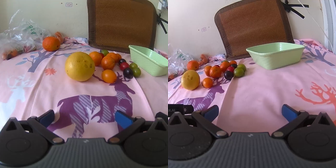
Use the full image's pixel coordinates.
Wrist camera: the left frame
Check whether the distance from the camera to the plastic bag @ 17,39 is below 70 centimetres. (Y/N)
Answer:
Y
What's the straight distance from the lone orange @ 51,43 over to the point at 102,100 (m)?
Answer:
I get 0.282 metres.
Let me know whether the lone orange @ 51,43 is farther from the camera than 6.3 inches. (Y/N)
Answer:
Y
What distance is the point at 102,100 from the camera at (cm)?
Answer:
I'd estimate 17.4 centimetres.
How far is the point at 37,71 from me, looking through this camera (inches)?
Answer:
9.3 inches.
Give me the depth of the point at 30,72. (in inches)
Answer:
9.1 inches from the camera.
